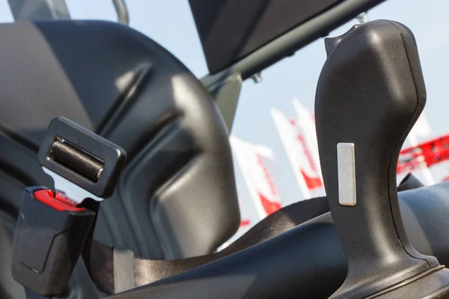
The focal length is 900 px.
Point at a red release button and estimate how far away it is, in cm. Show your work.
Location: (56, 201)
Opposite edges: (34, 192), (85, 210)
Span in pixels = sqrt((85 - 34)**2 + (210 - 192)**2) = 54 px
True span ~ 4.0 cm
Depth = focal length * true span / span in pixels = 900 * 4.0 / 54 = 66.7 cm
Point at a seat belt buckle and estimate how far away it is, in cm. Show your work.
Location: (63, 205)
Opposite edges: (33, 291), (88, 131)
Span in pixels = sqrt((88 - 33)**2 + (291 - 131)**2) = 169 px
True span ~ 12.4 cm
Depth = focal length * true span / span in pixels = 900 * 12.4 / 169 = 66.0 cm
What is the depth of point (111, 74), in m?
0.872
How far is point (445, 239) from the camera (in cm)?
58.2
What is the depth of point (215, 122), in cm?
89.1
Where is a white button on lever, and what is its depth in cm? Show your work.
Location: (346, 173)
Opposite edges: (344, 142), (349, 205)
Span in pixels = sqrt((349 - 344)**2 + (205 - 142)**2) = 63 px
True span ~ 3.7 cm
Depth = focal length * true span / span in pixels = 900 * 3.7 / 63 = 52.9 cm
